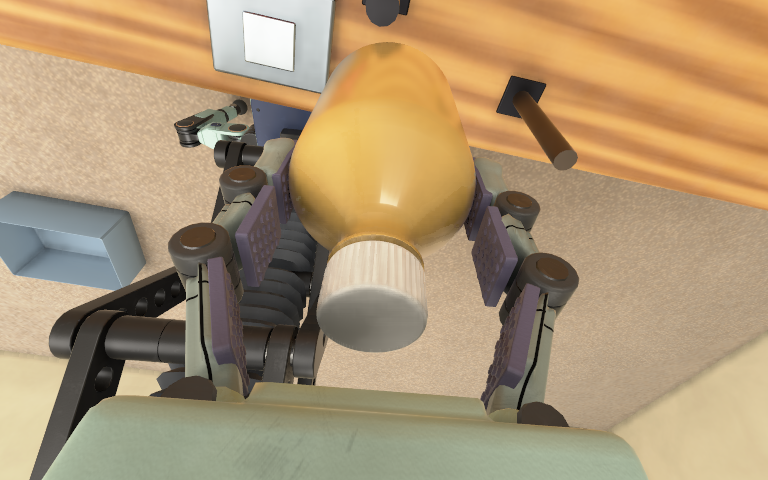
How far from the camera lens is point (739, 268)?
154.1 centimetres

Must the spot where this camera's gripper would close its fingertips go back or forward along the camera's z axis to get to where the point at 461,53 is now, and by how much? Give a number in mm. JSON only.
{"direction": "forward", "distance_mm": 215}

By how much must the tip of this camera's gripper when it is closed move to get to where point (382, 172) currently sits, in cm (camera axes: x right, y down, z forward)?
(0.0, 0.0, -3.5)

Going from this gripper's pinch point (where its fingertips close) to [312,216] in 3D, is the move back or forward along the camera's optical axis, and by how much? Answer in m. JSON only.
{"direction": "back", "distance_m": 0.019}

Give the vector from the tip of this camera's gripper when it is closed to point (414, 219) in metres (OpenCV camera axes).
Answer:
(0.010, 0.013, -0.032)

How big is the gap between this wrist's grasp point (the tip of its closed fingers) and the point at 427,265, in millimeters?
1486

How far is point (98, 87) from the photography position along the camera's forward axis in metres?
1.13

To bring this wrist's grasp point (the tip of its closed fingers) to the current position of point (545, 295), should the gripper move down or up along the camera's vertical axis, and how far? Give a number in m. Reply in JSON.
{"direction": "down", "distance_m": 0.034}

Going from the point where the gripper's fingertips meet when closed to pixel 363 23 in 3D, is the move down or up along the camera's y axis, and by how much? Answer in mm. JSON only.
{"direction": "up", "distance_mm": 190}

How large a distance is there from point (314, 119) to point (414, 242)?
0.173 ft

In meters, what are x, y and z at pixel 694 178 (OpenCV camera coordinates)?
(0.385, -0.076, 0.434)

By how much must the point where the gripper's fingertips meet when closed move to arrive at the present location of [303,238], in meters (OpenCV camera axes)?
(-0.141, 0.017, 0.482)

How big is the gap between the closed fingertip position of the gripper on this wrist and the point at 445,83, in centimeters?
6.1

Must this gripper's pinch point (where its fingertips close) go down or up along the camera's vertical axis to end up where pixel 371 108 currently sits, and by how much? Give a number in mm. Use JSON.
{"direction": "up", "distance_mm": 20}

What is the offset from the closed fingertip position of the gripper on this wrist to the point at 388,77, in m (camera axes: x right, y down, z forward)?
(0.003, -0.038, -0.014)

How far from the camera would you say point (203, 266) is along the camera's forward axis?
0.285 feet

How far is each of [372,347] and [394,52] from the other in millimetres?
124

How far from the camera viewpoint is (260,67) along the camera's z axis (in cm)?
36.2

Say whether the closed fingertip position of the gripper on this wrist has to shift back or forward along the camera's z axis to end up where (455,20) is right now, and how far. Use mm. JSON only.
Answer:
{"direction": "forward", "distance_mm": 196}

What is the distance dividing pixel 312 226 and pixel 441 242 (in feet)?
0.15
